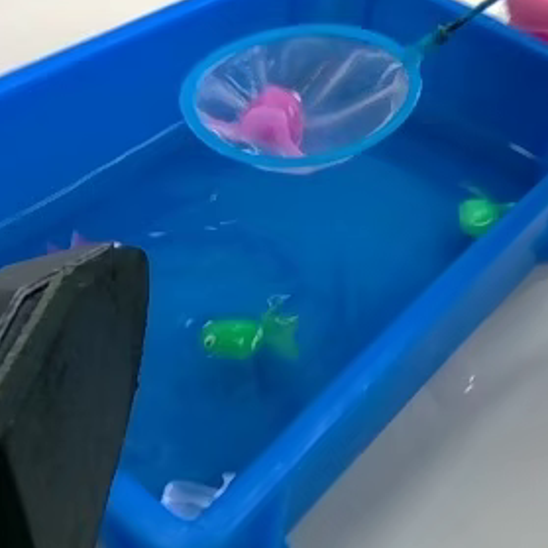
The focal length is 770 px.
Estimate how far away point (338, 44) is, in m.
0.29
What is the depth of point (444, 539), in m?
0.24
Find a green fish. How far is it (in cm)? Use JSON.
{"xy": [232, 340], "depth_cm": 26.8}
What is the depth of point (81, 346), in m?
0.07
